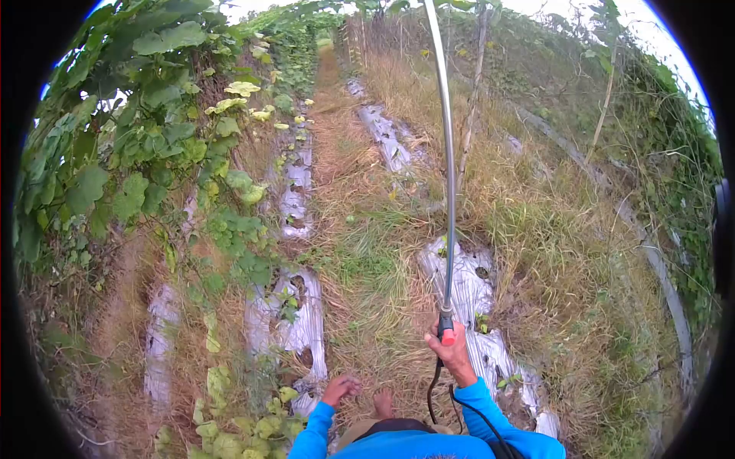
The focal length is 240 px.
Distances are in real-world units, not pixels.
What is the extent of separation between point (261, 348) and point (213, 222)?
642 millimetres

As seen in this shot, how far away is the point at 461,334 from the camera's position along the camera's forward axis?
0.397m

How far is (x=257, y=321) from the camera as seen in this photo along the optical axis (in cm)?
115.9

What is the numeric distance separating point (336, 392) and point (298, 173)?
231.7cm

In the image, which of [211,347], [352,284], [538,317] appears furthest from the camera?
[352,284]

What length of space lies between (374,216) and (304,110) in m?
3.149

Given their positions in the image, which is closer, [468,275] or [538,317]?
[538,317]

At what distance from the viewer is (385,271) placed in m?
1.626

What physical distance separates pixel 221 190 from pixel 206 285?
468mm

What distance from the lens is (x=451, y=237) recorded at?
286mm

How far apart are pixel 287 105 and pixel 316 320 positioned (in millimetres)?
2454

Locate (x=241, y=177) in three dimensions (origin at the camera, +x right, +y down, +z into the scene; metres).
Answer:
(-0.622, -0.298, 0.965)

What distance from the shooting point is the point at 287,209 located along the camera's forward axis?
6.422 ft

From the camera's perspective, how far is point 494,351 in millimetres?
1148

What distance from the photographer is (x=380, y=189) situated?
1.981 meters

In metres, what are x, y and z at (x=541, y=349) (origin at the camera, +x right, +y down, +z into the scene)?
(1.001, 0.652, 1.010)

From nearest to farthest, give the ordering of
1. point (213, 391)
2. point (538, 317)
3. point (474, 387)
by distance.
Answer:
point (474, 387), point (213, 391), point (538, 317)

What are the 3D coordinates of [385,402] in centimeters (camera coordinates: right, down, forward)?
(7.8, 96.1, 114.5)

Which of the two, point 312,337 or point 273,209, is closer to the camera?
point 312,337

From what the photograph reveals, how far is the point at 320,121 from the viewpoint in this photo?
10.827 feet

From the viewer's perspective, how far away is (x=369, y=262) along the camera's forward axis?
1691 mm

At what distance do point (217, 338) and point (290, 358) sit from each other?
0.488 m
